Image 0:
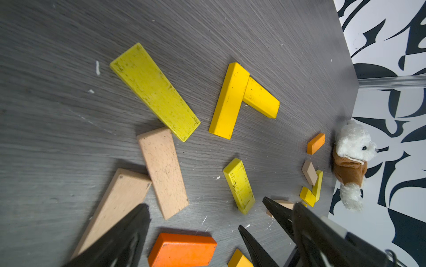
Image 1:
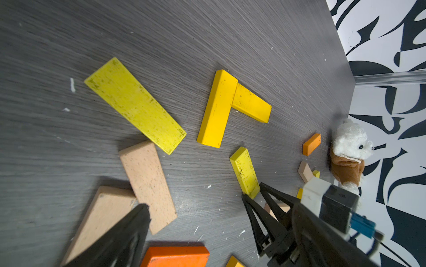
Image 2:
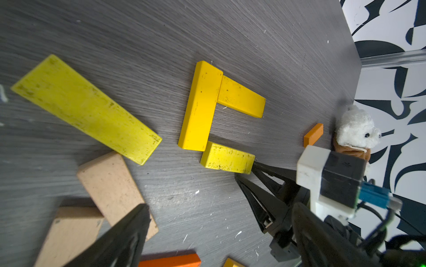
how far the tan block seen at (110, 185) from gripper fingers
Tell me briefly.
4 in in a straight line.
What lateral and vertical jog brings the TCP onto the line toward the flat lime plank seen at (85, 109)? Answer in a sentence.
Shift 4 in left and 2 in up.
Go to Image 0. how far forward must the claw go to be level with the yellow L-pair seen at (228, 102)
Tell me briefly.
About 5 in along the axis.
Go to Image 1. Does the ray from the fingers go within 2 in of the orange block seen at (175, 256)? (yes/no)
no
